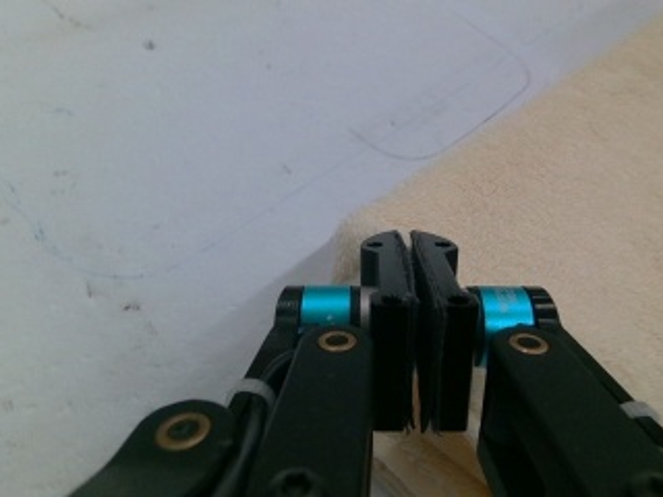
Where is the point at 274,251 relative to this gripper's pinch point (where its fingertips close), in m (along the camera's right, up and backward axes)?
(-0.039, 0.006, -0.062)

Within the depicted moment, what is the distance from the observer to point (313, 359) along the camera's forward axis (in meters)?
0.067

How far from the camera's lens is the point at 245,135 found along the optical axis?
0.672ft

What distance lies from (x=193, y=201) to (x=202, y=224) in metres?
0.011

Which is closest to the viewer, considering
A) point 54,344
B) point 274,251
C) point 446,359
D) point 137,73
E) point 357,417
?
point 357,417

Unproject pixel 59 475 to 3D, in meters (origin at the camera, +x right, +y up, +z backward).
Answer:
(-0.073, -0.061, -0.125)

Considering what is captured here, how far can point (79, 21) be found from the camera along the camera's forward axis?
0.229m

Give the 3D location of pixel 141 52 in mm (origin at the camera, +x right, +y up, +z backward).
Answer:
(-92, 95, -224)

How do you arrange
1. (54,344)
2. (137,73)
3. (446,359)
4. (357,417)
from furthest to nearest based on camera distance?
(137,73) → (54,344) → (446,359) → (357,417)

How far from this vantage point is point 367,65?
251mm

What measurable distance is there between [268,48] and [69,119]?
105 millimetres

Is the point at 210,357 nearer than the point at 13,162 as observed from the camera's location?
Yes

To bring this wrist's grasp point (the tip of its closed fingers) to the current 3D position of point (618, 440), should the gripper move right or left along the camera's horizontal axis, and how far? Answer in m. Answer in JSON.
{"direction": "right", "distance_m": 0.016}

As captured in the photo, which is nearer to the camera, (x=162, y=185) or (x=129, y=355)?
(x=129, y=355)

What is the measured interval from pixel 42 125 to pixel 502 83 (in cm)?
23.9

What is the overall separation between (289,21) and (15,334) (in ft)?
0.686

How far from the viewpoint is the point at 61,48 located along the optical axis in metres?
0.217

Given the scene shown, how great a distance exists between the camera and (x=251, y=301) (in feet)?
0.530

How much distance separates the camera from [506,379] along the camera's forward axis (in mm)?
65

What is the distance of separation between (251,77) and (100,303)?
133mm

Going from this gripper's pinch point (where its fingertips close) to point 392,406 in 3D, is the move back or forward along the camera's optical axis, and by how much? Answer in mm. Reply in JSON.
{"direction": "back", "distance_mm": 33}

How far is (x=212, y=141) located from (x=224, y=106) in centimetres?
2.4

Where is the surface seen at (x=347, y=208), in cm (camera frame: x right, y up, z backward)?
(0.7, 1.7, -19.2)

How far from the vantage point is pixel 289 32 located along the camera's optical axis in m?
0.255

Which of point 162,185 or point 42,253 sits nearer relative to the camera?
point 42,253

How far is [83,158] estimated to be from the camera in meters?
0.184

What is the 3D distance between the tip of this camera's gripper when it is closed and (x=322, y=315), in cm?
3.6
